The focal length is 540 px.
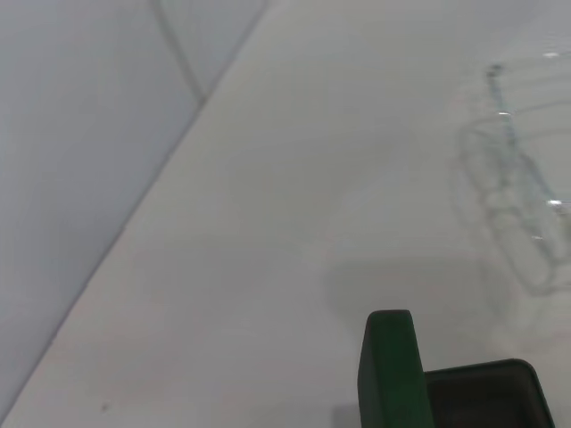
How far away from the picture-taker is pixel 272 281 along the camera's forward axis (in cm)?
36.5

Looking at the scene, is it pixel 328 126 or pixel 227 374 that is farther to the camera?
pixel 328 126

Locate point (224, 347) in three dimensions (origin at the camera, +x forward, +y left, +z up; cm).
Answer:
(34.4, 3.5, -8.3)

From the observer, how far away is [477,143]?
387 mm

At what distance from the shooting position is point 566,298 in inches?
11.75

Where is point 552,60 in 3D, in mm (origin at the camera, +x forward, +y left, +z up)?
(418, -208, 119)

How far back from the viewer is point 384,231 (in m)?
0.363

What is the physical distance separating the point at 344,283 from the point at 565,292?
0.406 ft

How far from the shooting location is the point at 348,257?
1.177 feet

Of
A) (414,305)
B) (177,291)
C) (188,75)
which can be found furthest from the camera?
(188,75)

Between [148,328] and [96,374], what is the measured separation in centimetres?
4.3

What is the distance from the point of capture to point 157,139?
1.434ft

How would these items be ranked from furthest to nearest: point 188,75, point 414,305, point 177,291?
1. point 188,75
2. point 177,291
3. point 414,305

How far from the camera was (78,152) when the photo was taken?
36.9 centimetres

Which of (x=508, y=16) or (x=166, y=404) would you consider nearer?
(x=166, y=404)

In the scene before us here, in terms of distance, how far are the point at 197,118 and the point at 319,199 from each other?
0.150 metres

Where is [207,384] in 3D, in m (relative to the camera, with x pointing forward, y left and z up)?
(0.332, 0.044, -0.103)

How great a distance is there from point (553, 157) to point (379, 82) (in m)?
0.158

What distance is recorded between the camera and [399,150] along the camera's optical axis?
406 millimetres

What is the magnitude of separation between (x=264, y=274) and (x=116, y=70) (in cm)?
17.9

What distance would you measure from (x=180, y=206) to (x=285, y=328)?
5.92 inches

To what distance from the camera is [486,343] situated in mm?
296

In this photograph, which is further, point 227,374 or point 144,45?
point 144,45
